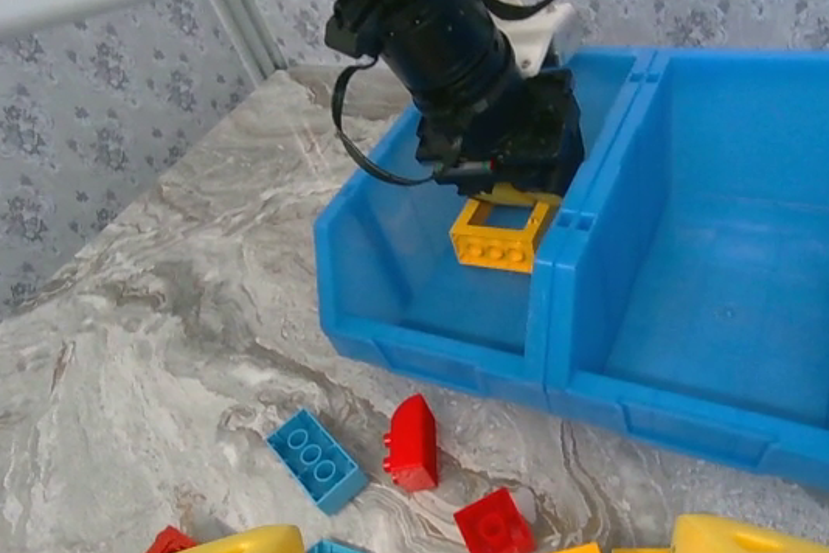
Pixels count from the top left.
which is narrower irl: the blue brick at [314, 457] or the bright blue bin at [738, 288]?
the blue brick

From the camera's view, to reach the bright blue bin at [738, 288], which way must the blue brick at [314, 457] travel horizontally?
right

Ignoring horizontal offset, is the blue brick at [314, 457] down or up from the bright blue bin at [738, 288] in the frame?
down

